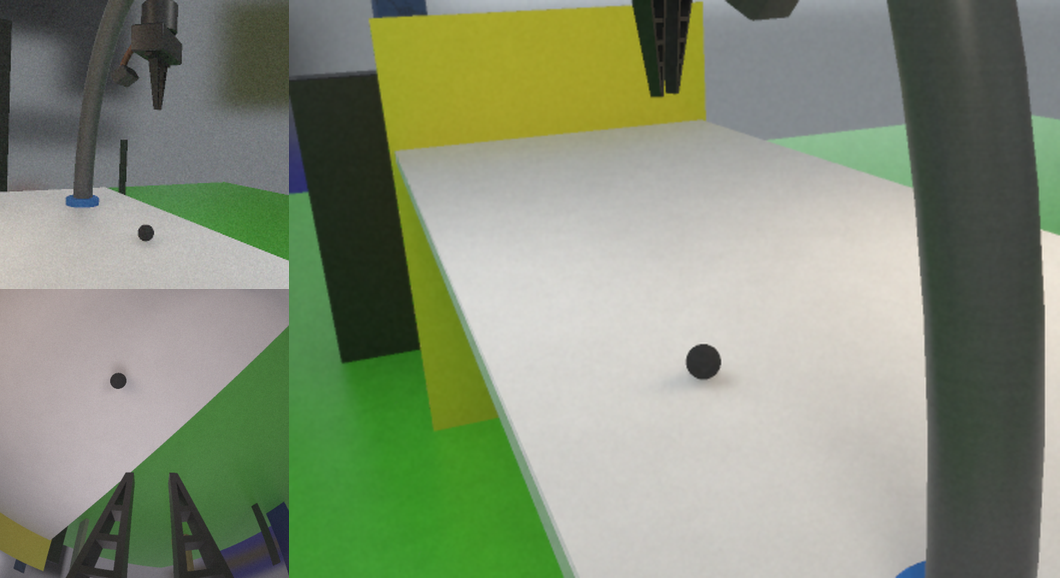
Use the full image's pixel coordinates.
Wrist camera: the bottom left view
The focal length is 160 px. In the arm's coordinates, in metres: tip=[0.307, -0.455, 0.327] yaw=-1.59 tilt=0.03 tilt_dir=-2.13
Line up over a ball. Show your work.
Ball: at (117, 381)
Where the gripper would land: (149, 375)
Error right in the picture ≈ -0.055 m
Error up in the picture ≈ -0.002 m
Picture right, in the arm's axes = (cos(yaw), sin(yaw)) = (cos(-1.59), sin(-1.59)) = (-0.019, -1.000)
Picture up, in the arm's axes = (-sin(yaw), cos(yaw)) = (1.000, -0.019)
Move = error right × picture right + error up × picture up = -0.055 × (-0.019, -1.000) + (-0.002) × (1.000, -0.019) = (-0.001, 0.055) m
Target = tip + move = (0.307, -0.455) + (-0.001, 0.055) = (0.306, -0.400) m
Distance to move = √((-0.001)² + 0.055²) = 0.055 m
Lined up already (within 0.02 m)? 0.055 ≥ 0.02, so no
